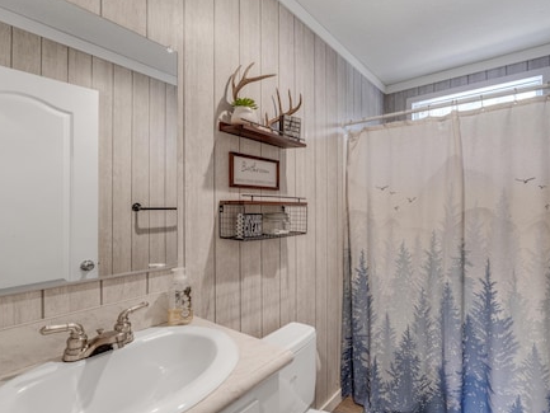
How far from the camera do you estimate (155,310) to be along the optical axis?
111 centimetres

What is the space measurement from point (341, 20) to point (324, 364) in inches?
82.5

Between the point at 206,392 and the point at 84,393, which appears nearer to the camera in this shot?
the point at 206,392

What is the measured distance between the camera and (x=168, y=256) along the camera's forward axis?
45.1 inches

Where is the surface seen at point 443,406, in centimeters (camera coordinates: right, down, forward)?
(100, 117, 163)

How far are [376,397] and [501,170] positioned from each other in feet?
5.02

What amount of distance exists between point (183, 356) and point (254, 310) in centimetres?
51

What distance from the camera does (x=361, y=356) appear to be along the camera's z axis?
6.37 ft

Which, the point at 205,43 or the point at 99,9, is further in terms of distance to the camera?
the point at 205,43

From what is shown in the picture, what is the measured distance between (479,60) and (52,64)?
8.26 feet

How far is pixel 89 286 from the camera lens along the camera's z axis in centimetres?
98

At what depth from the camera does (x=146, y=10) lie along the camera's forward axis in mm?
1148

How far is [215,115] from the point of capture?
133 cm

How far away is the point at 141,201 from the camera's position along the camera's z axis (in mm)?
1109

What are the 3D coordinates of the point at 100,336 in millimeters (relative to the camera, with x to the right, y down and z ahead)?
(-473, 364, 896)

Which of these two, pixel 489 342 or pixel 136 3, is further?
pixel 489 342

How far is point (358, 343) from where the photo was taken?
1.96 m

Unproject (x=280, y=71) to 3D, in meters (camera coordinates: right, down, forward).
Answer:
(0.04, -0.69, 1.65)

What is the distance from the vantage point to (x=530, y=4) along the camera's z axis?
5.18 ft

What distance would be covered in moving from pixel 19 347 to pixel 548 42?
9.95ft

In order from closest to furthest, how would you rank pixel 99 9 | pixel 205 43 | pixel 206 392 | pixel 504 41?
1. pixel 206 392
2. pixel 99 9
3. pixel 205 43
4. pixel 504 41

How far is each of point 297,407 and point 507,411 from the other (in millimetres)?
1118

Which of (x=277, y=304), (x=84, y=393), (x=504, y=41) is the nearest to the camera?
(x=84, y=393)
